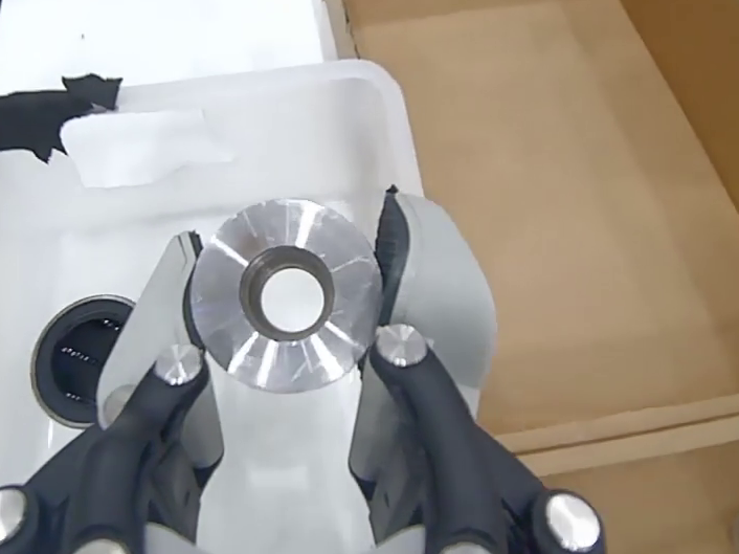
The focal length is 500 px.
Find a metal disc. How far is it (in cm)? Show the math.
Position in the image: (289, 234)
Opposite edges: (285, 199), (285, 392)
Apparent span = 392 − 199 = 193 px
Real span ≈ 4.2 cm
Depth = focal length × real span ÷ apparent span = 500 × 4.2 ÷ 193 = 10.9 cm
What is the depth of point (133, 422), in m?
0.079
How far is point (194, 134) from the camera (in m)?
0.230
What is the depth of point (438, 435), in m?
0.074
